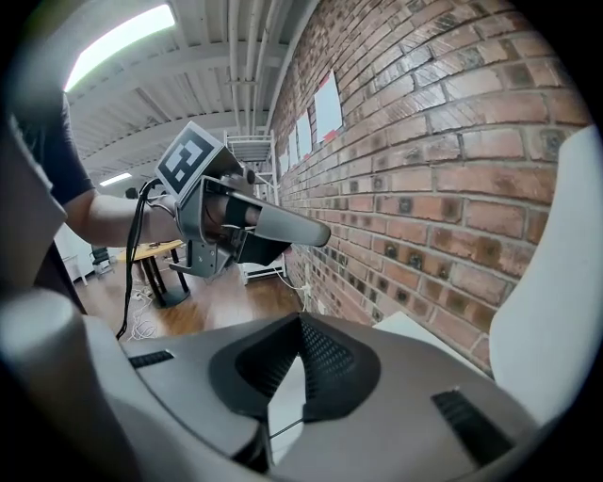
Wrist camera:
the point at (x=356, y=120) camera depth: 37.6 cm
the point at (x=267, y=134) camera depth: 220.5 cm
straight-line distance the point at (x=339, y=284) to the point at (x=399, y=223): 42.0 cm
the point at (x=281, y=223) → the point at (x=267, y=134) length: 286.4 cm
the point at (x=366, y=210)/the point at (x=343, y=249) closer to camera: The point at (x=366, y=210)
